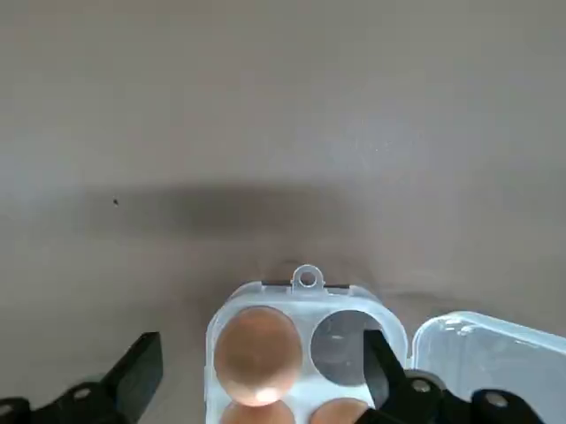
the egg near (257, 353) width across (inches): 1.7
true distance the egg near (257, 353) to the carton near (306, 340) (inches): 1.3
